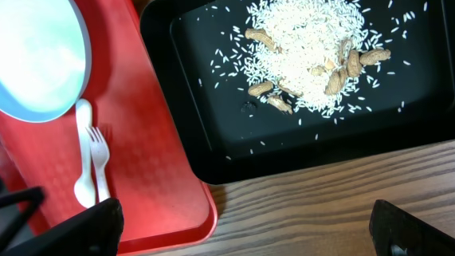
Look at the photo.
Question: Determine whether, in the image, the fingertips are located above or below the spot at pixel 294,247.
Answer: above

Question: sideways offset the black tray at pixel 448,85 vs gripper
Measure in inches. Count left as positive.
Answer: -7.1

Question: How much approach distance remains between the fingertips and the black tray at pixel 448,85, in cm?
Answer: 15.1

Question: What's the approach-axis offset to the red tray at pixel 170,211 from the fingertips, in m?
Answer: 0.178

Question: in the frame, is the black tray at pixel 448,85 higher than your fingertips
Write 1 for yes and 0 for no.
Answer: 1

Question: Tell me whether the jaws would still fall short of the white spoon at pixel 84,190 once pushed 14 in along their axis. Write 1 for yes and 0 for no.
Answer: 0

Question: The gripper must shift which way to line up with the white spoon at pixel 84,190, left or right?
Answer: left

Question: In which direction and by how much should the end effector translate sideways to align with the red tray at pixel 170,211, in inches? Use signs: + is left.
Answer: +3.9

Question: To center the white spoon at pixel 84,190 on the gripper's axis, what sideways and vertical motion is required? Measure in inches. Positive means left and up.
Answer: +8.5, -6.3

